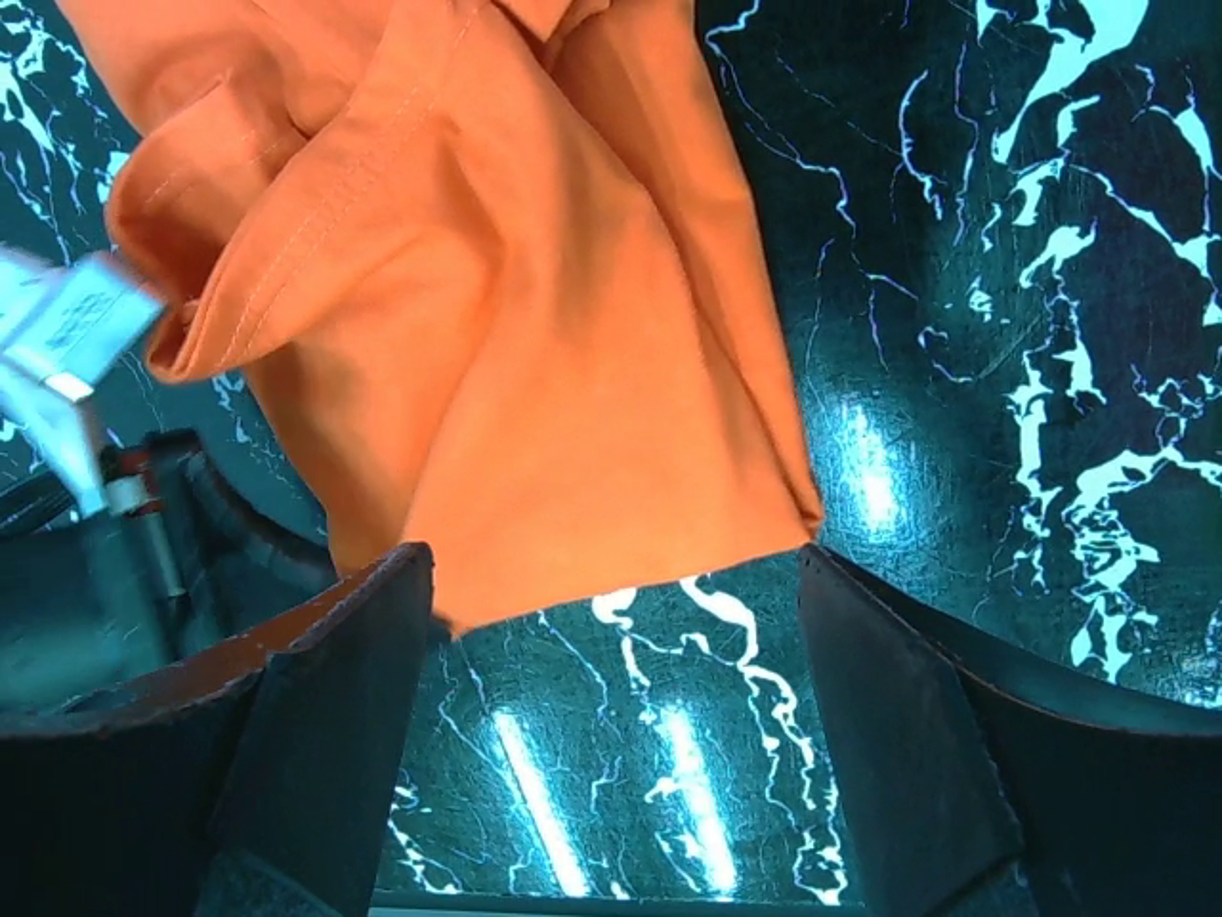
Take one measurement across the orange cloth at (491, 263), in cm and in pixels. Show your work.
Physical span ≈ 19.1 cm
Edge pixels: (153, 340), (751, 204)
Span in the image = √((751 − 153)² + (340 − 204)²) = 613 px
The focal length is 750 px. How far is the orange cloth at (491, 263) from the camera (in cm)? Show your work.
Distance = focal length × physical span / span in the image = 750 × 19.1 / 613 = 23.4 cm
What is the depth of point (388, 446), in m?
0.27
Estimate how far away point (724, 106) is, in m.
0.22
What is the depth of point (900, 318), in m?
0.24
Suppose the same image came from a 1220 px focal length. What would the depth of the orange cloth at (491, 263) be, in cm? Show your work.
Distance = focal length × physical span / span in the image = 1220 × 19.1 / 613 = 38.0 cm
